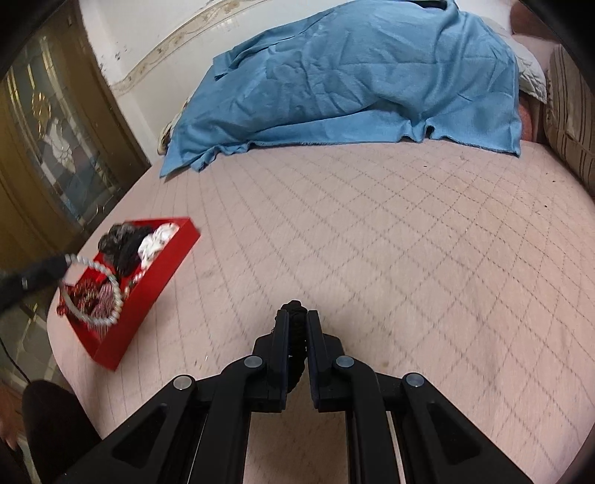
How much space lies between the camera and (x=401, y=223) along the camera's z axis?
23.3 cm

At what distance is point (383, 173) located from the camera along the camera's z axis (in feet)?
0.989

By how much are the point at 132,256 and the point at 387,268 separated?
363 mm

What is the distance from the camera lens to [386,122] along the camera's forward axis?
393 mm

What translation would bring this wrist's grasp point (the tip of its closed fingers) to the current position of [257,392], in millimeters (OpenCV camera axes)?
(-13, 9, -62)

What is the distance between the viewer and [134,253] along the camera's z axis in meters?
0.308

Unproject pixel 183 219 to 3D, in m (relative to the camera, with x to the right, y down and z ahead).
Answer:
(-0.163, -0.055, 0.306)

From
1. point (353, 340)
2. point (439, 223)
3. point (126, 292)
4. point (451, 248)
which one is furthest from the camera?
point (126, 292)

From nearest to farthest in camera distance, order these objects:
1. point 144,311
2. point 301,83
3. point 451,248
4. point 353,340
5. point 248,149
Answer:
point 353,340
point 451,248
point 144,311
point 301,83
point 248,149

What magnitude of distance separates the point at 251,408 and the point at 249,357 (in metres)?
0.020

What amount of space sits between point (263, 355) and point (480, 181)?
0.353 meters

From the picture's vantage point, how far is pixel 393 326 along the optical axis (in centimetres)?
16.4

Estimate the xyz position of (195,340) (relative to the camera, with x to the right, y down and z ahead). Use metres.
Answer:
(-0.097, 0.082, 0.200)

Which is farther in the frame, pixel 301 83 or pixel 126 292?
pixel 301 83

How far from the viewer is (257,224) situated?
0.981ft

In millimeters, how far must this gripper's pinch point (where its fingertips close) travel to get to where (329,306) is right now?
70

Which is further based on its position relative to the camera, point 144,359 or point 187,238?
point 187,238

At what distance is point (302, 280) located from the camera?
220 millimetres

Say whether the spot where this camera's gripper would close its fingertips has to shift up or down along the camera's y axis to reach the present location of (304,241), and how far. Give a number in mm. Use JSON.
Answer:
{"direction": "up", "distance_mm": 54}

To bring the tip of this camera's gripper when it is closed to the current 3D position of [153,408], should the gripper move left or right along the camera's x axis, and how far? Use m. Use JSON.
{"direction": "left", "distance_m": 0.045}

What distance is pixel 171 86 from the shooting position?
751 mm

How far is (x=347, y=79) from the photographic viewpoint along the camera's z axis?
35.6 centimetres

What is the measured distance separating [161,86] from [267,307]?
1.224 metres

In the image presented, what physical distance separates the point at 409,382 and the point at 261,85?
600mm

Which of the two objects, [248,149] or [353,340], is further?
[248,149]

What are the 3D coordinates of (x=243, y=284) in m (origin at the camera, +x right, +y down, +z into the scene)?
(-0.053, 0.029, 0.236)

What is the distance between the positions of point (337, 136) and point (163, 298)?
1.413 ft
